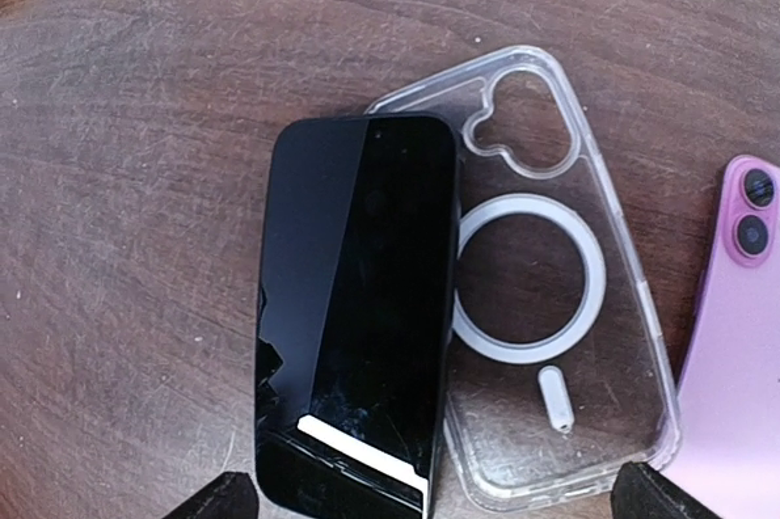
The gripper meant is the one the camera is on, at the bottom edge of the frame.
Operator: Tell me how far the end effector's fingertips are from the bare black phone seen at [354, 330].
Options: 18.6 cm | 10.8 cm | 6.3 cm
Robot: 6.3 cm
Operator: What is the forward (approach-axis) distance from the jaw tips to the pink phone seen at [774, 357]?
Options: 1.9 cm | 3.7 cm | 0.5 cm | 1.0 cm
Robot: 3.7 cm
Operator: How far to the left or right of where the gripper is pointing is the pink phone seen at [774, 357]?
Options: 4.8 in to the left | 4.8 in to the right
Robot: 4.8 in to the right
